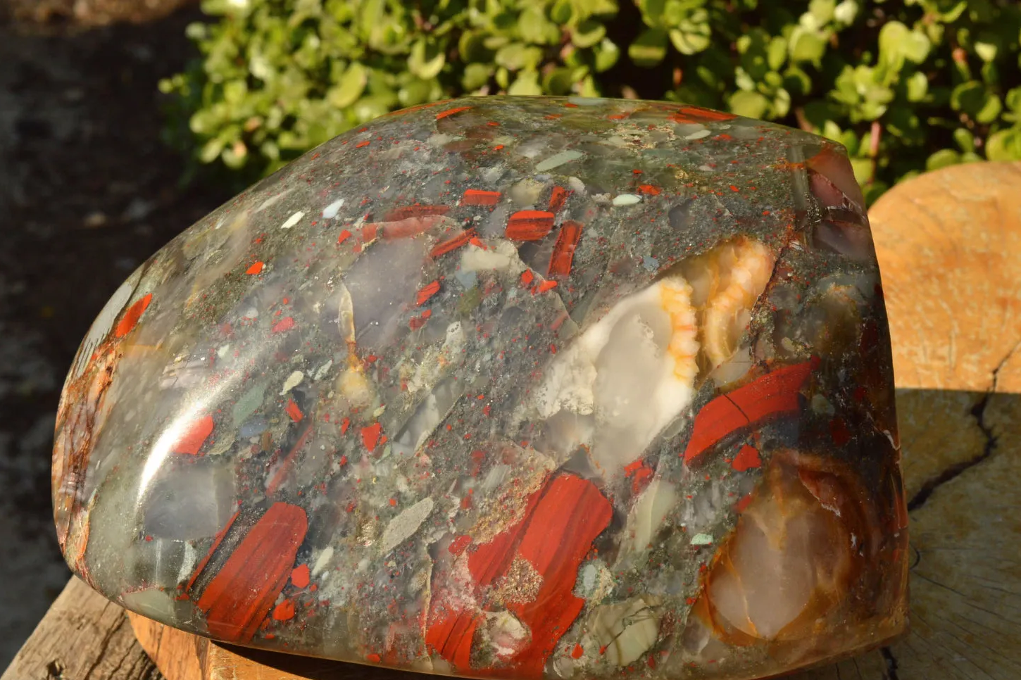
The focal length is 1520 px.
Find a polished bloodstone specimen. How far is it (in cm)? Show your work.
Pixel: (506, 401)
Opposite edges: (60, 428), (891, 388)
Size in pixels = sqrt((891 - 60)^2 + (428 - 388)^2) = 832 px
Real size ≈ 18.5 cm
Depth = focal length * real size / size in pixels = 1520 * 18.5 / 832 = 33.8 cm
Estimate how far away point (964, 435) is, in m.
0.42
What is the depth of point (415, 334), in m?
0.34
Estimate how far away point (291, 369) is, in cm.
34.4
